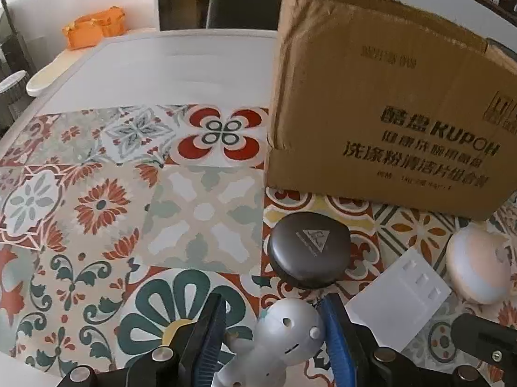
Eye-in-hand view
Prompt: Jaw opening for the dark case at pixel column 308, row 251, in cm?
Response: about 5.6 cm

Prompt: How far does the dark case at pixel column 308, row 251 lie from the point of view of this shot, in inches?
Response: about 6.9 in

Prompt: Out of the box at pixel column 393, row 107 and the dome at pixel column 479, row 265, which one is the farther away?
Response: the dome

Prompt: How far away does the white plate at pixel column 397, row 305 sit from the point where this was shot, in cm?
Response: about 17.1 cm

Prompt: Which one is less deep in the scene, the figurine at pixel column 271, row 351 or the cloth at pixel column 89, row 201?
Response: the figurine

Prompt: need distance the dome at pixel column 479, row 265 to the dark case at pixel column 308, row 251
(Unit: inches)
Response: about 5.4 in

